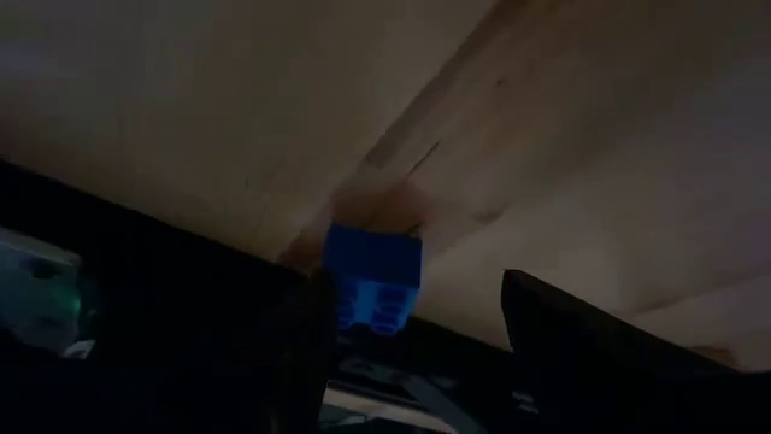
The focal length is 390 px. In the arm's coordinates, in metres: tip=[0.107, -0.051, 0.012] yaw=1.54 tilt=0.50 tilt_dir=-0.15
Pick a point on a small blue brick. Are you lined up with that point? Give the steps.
Small blue brick: at (370, 259)
Where the gripper would land: (424, 218)
Offset right in the image ≈ -0.017 m
Offset up in the image ≈ -0.009 m
Image right, in the arm's axes = (cos(yaw), sin(yaw)) = (cos(1.54), sin(1.54)) = (0.031, 1.000)
Image up, in the arm's axes = (-sin(yaw), cos(yaw)) = (-1.000, 0.031)
Move = offset right × image right + offset up × image up = -0.017 × (0.031, 1.000) + (-0.009) × (-1.000, 0.031) = (0.008, -0.017) m
Goal = tip + move = (0.107, -0.051) + (0.008, -0.017) = (0.115, -0.068) m
Length of the move = √(0.008² + (-0.017)²) = 0.019 m
Lined up (within 0.02 m)? 0.019 < 0.02, so yes
